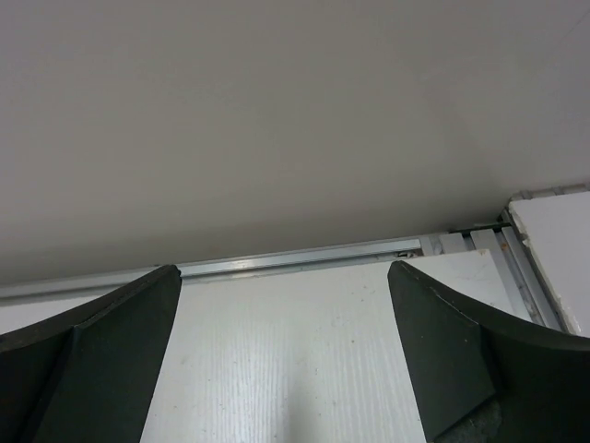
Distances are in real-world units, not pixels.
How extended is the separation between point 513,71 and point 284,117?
0.515ft

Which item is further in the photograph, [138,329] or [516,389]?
[138,329]

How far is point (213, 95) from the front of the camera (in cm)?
23.8

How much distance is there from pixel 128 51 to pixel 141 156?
0.086 m

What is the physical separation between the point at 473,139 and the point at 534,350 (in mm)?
265

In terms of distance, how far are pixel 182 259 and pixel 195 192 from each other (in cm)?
11.4

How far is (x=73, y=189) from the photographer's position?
299mm

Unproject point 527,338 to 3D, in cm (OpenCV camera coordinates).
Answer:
(4.6, 2.3, 7.1)

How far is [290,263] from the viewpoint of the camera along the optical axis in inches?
13.10

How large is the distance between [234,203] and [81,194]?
0.420 ft

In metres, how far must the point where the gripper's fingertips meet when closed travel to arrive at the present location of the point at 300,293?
0.160

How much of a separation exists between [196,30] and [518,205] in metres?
0.299

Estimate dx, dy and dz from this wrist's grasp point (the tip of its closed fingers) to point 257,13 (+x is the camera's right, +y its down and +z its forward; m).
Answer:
(-0.016, -0.135, 0.049)

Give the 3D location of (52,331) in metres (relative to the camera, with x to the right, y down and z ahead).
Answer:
(-0.055, 0.024, 0.082)

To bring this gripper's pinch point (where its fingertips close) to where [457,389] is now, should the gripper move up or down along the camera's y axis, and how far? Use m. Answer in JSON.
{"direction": "down", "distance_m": 0.021}

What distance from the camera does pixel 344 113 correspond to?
0.259 m

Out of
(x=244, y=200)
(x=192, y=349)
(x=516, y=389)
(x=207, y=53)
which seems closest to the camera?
(x=516, y=389)

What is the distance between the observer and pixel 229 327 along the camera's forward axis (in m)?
0.294

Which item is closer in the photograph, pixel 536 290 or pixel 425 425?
pixel 425 425

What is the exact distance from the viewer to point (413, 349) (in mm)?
121

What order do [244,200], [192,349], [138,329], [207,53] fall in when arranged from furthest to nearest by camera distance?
[244,200] → [192,349] → [207,53] → [138,329]

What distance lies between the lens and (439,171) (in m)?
0.317

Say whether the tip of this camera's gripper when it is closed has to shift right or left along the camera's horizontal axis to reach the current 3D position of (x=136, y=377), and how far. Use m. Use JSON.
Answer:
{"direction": "left", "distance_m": 0.043}

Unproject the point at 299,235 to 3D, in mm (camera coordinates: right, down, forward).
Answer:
(2, 12, 379)

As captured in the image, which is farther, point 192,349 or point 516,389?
point 192,349

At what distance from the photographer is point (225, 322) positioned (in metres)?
0.297

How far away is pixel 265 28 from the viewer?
0.205 meters
